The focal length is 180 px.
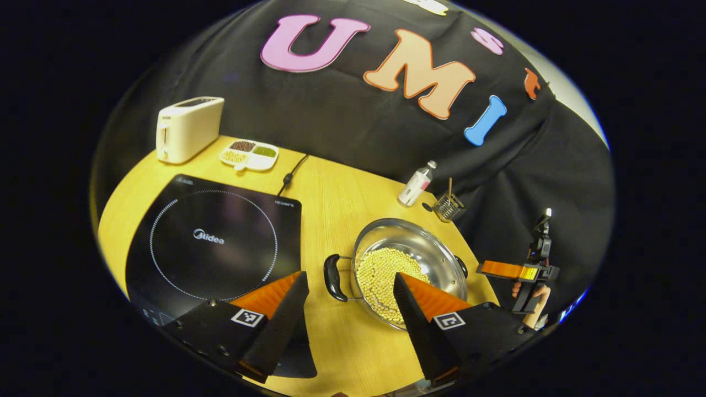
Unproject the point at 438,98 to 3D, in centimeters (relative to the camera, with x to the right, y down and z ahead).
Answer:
(27.4, -37.1, 42.6)

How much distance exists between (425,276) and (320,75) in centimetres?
63.0

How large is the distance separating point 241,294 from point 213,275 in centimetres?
4.3

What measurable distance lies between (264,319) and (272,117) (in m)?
0.57

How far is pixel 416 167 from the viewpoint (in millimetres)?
660

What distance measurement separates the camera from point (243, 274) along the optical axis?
16.7 cm

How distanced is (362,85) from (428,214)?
0.54 meters

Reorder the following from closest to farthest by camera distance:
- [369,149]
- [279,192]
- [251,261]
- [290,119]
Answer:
[251,261]
[279,192]
[290,119]
[369,149]

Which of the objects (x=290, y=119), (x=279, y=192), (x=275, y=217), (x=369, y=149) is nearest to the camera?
(x=275, y=217)

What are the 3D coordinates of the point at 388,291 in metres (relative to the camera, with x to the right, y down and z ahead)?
(0.062, 0.179, 0.265)

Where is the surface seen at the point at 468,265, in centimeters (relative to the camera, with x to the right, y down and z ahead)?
(37.7, 24.1, 44.9)

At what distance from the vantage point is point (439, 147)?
1.938 feet

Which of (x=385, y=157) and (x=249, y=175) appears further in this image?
(x=385, y=157)

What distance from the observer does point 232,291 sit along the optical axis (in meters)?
0.14

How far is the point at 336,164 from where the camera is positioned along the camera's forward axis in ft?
1.99

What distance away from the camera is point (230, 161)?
36.3cm

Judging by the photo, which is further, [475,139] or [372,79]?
[475,139]

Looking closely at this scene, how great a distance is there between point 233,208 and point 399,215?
43.3cm

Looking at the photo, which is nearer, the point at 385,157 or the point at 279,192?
the point at 279,192

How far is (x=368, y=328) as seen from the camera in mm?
204

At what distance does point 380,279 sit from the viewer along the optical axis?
0.922 feet

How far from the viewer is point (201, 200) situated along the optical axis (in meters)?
0.21

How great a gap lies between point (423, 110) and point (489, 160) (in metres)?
0.39
